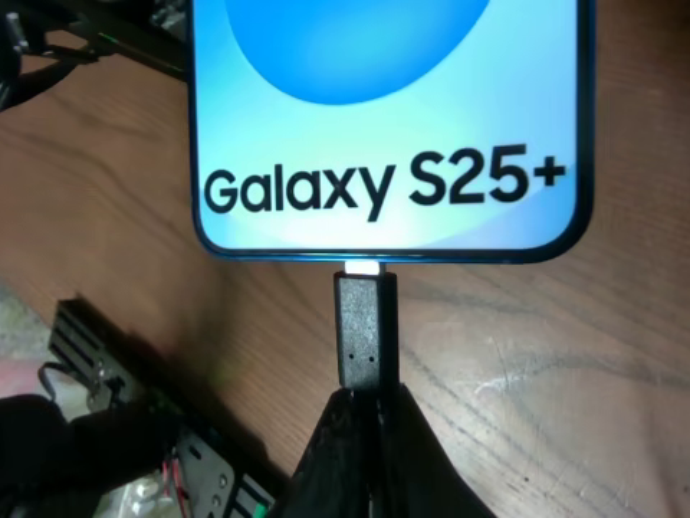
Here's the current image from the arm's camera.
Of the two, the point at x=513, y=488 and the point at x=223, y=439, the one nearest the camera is the point at x=513, y=488.
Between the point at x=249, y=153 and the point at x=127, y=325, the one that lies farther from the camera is the point at x=127, y=325.
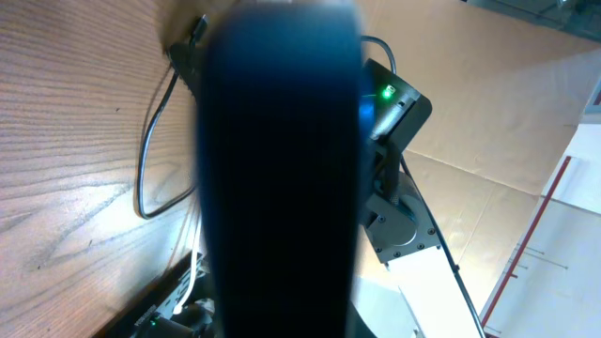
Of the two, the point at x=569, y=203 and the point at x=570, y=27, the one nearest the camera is the point at x=570, y=27.
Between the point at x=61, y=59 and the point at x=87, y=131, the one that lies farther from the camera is the point at x=87, y=131.
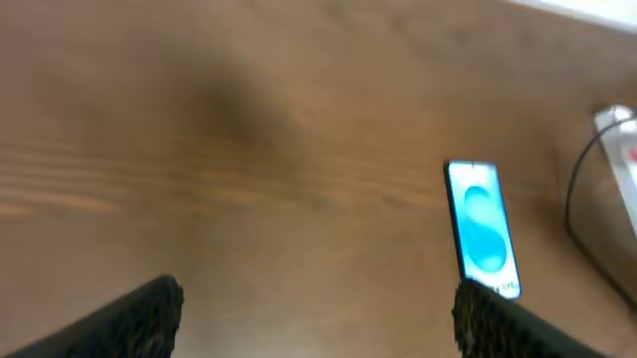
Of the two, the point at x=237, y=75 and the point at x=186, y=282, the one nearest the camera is the point at x=186, y=282.
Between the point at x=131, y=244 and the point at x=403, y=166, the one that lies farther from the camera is the point at x=403, y=166.
